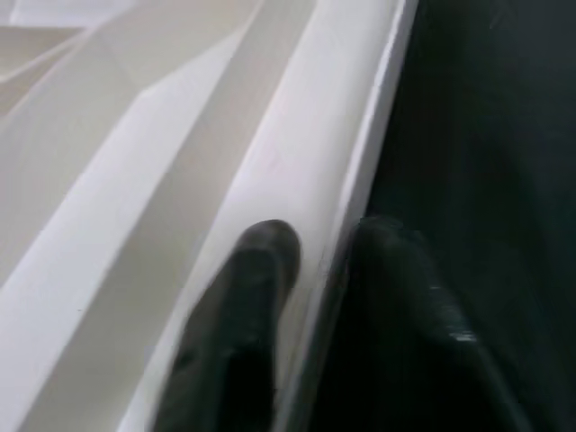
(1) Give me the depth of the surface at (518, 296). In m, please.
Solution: about 0.096 metres
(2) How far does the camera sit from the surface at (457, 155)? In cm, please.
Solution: about 12.4 centimetres
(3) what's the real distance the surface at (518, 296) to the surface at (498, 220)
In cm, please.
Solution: about 2.3 centimetres
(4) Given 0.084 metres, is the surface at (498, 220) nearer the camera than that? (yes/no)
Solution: no
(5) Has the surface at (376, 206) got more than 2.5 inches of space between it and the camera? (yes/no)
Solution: yes
